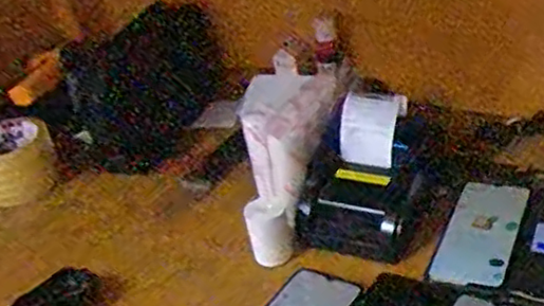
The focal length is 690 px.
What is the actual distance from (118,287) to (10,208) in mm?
206

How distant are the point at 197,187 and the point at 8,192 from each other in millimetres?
209

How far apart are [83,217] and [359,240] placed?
34.8cm

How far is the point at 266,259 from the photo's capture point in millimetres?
680

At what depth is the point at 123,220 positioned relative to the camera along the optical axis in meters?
0.832

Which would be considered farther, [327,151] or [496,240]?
[327,151]

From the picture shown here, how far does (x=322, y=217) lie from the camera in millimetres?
673

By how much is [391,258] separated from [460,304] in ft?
0.280

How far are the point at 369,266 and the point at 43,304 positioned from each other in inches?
12.06

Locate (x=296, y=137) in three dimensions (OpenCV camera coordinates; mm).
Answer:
(25, -15, 681)

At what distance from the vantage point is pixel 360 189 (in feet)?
2.272

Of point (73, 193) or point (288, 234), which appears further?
point (73, 193)

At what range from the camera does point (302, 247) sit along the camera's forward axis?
673mm

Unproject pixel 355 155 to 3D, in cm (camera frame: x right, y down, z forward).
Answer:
(8.6, 0.2, 70.0)

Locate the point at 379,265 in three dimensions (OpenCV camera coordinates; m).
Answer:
(0.102, 0.106, 0.640)

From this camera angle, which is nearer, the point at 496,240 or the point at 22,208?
the point at 496,240

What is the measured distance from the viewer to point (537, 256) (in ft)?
1.982

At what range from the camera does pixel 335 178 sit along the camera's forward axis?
2.294ft

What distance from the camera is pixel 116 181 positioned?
2.750ft

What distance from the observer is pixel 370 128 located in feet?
2.289

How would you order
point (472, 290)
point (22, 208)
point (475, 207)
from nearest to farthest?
point (472, 290), point (475, 207), point (22, 208)

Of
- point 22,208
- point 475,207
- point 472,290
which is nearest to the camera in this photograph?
point 472,290

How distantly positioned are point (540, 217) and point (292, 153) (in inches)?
9.90
